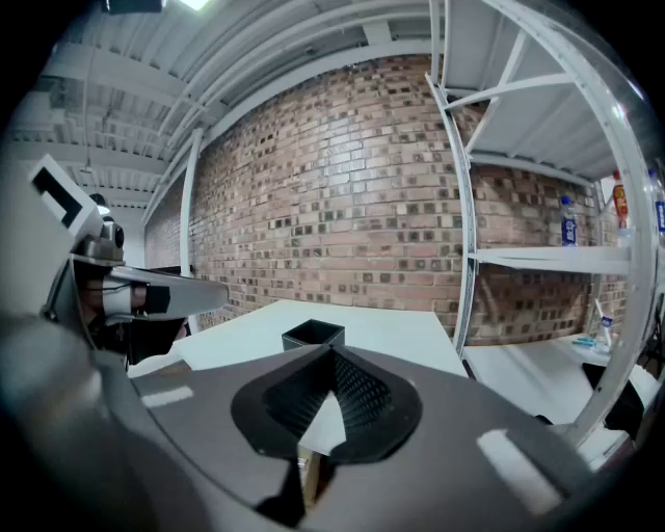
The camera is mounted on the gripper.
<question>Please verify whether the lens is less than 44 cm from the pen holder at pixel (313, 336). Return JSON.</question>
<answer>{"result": true}</answer>
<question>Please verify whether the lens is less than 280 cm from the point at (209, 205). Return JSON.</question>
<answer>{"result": true}</answer>
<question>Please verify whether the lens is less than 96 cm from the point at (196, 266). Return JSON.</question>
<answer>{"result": false}</answer>
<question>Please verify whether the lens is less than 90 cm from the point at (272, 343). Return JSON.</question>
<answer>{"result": true}</answer>
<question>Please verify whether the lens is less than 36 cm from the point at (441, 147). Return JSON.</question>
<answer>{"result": false}</answer>
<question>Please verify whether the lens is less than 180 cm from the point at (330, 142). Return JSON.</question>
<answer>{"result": true}</answer>
